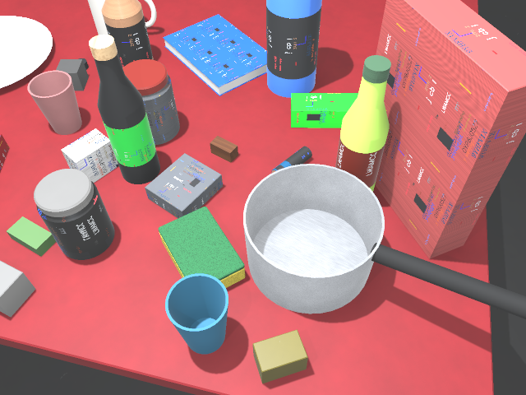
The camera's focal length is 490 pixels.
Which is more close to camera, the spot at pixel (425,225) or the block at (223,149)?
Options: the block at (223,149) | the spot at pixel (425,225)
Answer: the spot at pixel (425,225)
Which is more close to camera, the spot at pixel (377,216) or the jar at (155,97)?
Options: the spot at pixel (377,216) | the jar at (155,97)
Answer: the spot at pixel (377,216)
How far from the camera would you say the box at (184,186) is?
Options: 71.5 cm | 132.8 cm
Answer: 71.5 cm
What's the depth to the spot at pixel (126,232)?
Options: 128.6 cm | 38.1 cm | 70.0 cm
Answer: 70.0 cm
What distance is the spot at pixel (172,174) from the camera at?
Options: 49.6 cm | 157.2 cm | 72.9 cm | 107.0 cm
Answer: 72.9 cm
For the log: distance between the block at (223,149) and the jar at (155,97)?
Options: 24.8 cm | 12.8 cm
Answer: 12.8 cm
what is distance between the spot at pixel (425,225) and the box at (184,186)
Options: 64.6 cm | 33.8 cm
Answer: 33.8 cm
